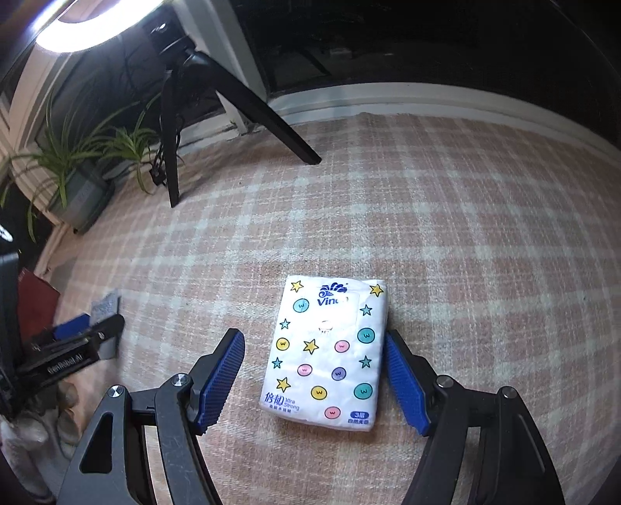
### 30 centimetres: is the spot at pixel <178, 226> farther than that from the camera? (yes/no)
No.

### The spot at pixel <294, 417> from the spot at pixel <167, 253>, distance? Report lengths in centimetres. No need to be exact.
19

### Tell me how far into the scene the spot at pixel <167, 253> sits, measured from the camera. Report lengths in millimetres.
203

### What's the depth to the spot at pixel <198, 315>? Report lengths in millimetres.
160

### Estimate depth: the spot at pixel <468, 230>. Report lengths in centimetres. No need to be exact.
14

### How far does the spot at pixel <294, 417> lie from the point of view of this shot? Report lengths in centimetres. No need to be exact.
9

